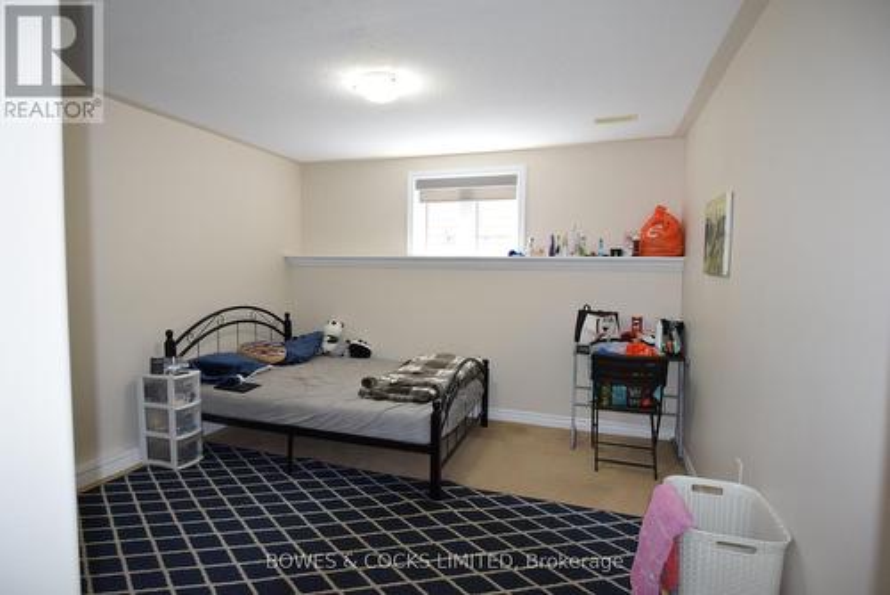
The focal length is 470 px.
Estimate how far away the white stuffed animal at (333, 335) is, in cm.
458.6
